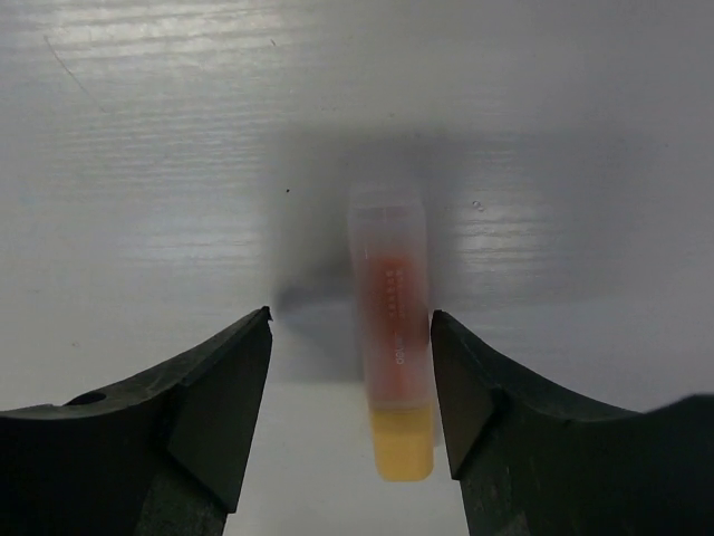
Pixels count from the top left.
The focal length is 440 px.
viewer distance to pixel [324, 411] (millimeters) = 179
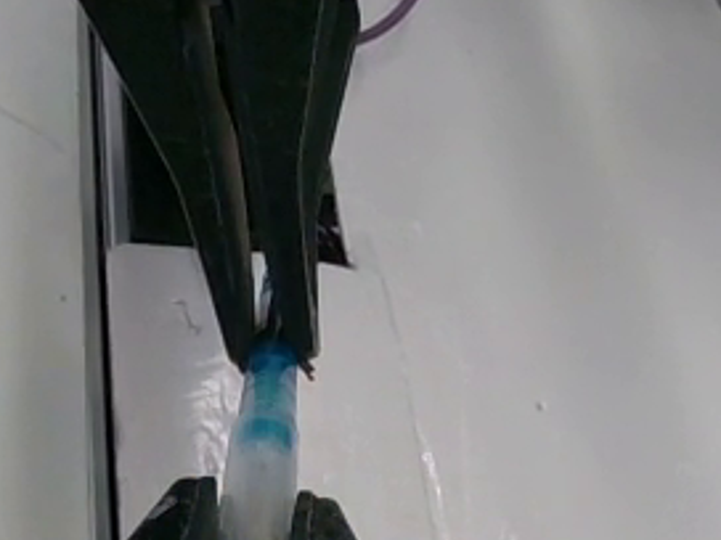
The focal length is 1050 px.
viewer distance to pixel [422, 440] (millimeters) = 514
